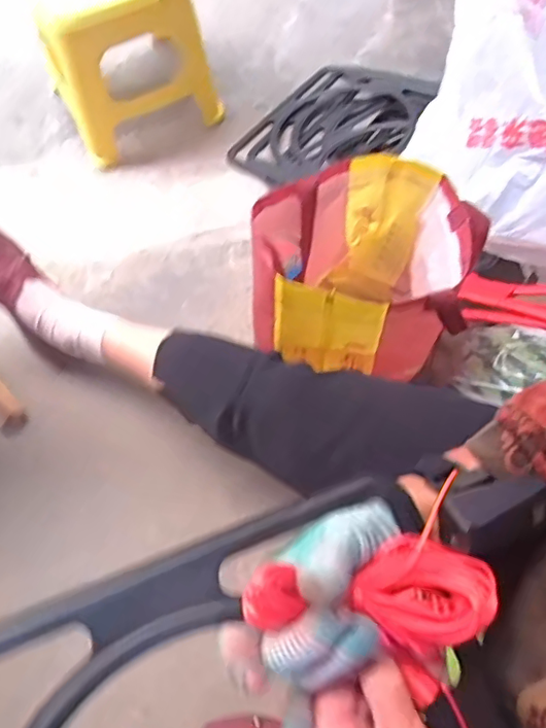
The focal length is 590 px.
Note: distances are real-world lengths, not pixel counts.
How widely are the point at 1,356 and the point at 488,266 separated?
2.488 feet

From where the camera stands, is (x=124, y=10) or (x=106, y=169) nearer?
(x=124, y=10)

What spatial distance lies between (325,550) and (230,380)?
0.419 m

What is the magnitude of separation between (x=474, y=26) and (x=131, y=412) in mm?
691

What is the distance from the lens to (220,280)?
0.982 m

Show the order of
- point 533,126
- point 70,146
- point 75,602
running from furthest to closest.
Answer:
point 70,146, point 533,126, point 75,602

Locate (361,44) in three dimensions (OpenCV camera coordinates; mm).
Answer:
(174, -630, 1164)

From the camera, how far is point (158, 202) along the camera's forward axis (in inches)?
44.07

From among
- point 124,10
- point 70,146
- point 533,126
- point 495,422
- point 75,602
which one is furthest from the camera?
point 70,146

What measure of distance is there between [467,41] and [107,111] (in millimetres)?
607

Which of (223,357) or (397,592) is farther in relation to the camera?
(223,357)

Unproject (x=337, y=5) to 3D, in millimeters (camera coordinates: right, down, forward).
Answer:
(128, -713, 1172)

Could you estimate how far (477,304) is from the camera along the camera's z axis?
2.540 feet

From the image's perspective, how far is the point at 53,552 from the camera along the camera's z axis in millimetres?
812

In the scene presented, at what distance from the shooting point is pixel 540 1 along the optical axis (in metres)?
0.728

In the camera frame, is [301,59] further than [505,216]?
Yes

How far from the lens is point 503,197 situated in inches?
29.13

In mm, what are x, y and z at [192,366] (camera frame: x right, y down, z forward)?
(-101, 3, 730)

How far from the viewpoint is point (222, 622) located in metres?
0.323

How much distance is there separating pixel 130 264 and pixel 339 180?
43.3 centimetres

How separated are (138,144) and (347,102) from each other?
1.381ft

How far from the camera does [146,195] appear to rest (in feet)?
3.660

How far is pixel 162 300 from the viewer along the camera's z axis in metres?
0.968
